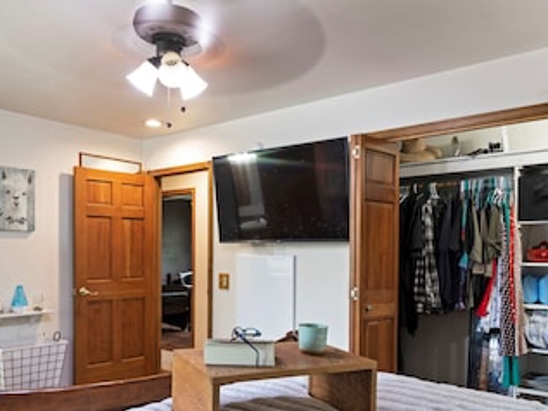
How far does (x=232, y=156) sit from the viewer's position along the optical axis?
4.01m

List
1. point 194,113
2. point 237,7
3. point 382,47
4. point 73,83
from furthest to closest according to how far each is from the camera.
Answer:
1. point 194,113
2. point 73,83
3. point 382,47
4. point 237,7

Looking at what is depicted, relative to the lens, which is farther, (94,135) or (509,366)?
(94,135)

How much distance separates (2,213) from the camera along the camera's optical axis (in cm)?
386

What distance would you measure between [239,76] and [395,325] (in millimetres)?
1878

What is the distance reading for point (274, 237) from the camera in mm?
3863

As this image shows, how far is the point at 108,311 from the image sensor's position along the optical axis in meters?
4.34

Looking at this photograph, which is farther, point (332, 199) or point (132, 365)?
point (132, 365)

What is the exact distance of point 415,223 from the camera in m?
3.94

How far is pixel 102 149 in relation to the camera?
14.9ft

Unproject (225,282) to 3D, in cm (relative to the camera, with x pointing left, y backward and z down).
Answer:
(41, -438, 66)

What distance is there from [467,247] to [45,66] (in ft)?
9.69

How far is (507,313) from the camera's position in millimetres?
3605

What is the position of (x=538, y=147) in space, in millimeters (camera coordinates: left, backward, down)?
(-1916, -3947, -403)

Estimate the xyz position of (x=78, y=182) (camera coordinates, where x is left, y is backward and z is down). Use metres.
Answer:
(1.55, -4.17, -0.17)

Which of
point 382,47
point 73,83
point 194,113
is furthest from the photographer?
point 194,113

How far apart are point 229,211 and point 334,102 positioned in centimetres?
117

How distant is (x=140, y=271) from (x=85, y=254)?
0.57 m

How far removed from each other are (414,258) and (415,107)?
1.19m

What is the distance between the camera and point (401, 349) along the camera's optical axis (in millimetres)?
4184

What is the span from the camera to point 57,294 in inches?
164

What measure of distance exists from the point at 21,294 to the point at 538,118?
11.9 feet

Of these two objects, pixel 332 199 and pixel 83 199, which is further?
pixel 83 199
